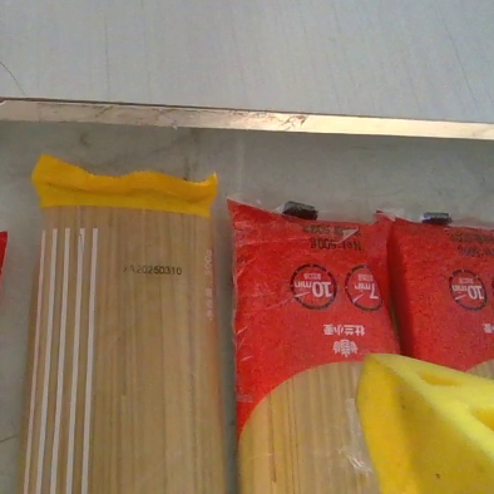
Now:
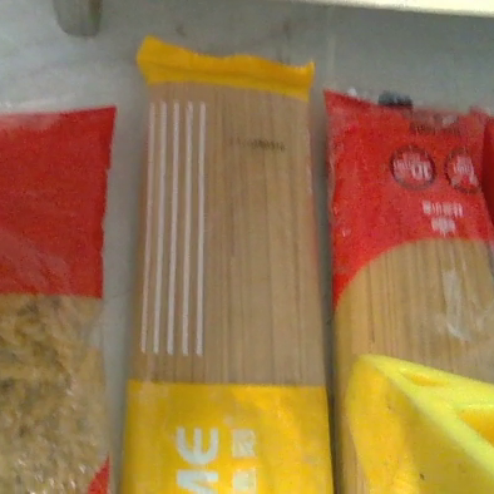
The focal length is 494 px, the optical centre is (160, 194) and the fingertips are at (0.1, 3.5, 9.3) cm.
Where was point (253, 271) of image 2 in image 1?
[146, 409]
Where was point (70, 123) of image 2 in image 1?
out of view
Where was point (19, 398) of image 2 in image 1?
out of view
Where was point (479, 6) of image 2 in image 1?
[368, 128]
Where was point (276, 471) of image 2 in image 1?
out of view
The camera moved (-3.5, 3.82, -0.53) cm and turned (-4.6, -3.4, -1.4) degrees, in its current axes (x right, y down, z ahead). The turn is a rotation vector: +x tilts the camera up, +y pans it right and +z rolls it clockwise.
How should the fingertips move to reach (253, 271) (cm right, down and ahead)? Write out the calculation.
Match in image 1: (146, 409)
Lens distortion: small
With the camera's turn undone = (146, 409) rotated by (4.6, 3.4, 1.4) degrees = (171, 363)
Parallax in y = 363 - 271 = 92 px
Pixels from centre = 363 - 194 = 169 px
Depth = (focal length · move down - pixels from centre · move ahead) / parallax = (494 · 3.82 - 169 · (-0.53)) / 92 = (1887.08 - (-89.57)) / 92 = 1976.65 / 92 = 21.5 cm
Right of the camera = (x - centre x) · depth / focal length = (253 - 160) · 21.5 / 494 = 4.0 cm
Down from the camera = (y - centre y) · depth / focal length = (271 - 194) · 21.5 / 494 = 3.4 cm
From the fingertips = (right, down, depth) - fingertips = (4.0, 3.4, 21.5) - (0.1, 3.5, 9.3) = (3.9, -0.1, 12.2) cm
Between the fingers? no
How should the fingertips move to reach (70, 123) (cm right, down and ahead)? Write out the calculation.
Match in image 1: out of view, so can't triangulate
Estimated depth ≈ 21.4 cm
Right of the camera = (x - centre x) · depth / focal length = (70 - 160) · 21.4 / 494 = -3.9 cm
Down from the camera = (y - centre y) · depth / focal length = (123 - 194) · 21.4 / 494 = -3.1 cm
From the fingertips = (right, down, depth) - fingertips = (-3.9, -3.1, 21.4) - (0.1, 3.5, 9.3) = (-4.0, -6.6, 12.1) cm
Between the fingers? no
